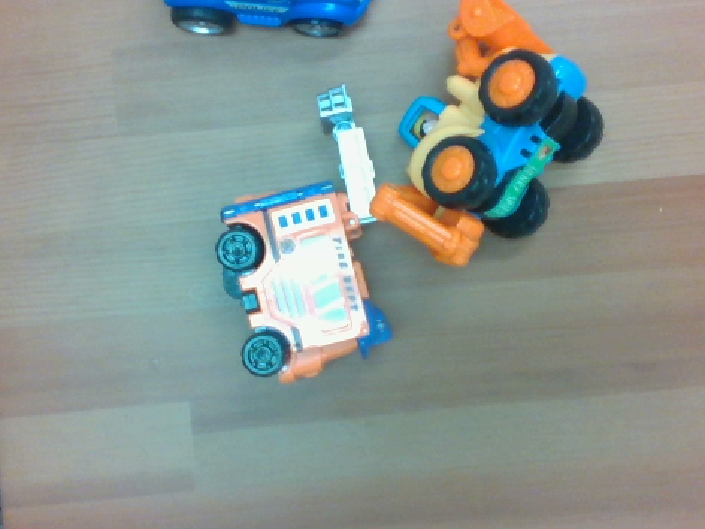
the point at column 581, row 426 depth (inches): 17.5
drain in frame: No.
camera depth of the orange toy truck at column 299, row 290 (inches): 15.9
